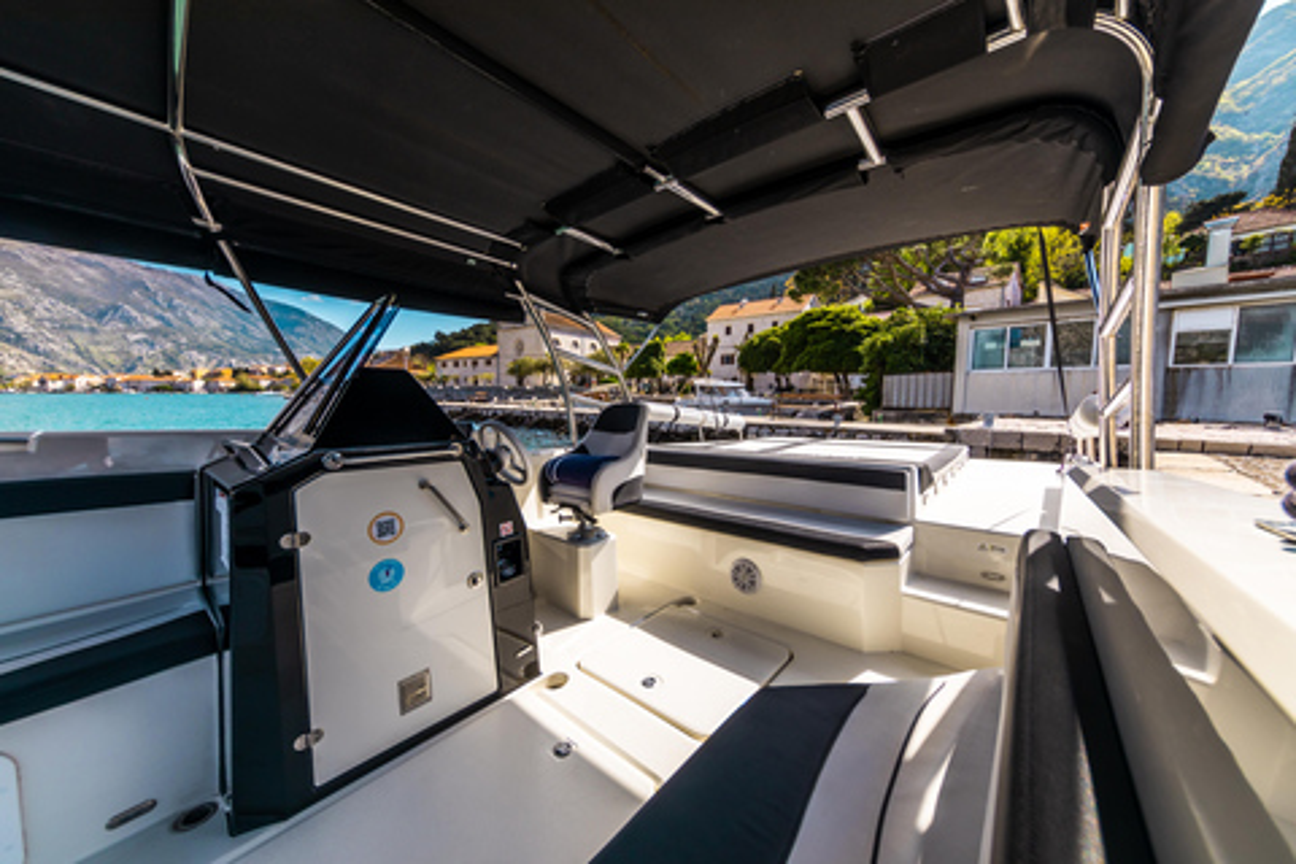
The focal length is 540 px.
**Which would the camera see as farther away: the spot at pixel (336,719) or the bench seat @ (778,525)?**
That's the bench seat @ (778,525).

**What distance separates the metal tube frame @ (1116,214) from the camera?**
Maybe 1.87 metres.

**How far does the canopy support frame @ (1143,274) lie from the point of view of this shot?**
Roughly 1.52 metres from the viewpoint.

**Length of the straight line joining the spot at pixel (47,333) and the metal tube frame @ (1116,214)?**
3.92 metres or so.

**Compare the depth of the boat console @ (357,587) and the spot at pixel (47,333). Which is farther?**
The spot at pixel (47,333) sits farther back.

**So is the boat's side panel @ (398,616) further from the camera than 3 metres, would you say? (Y/N)**
N.

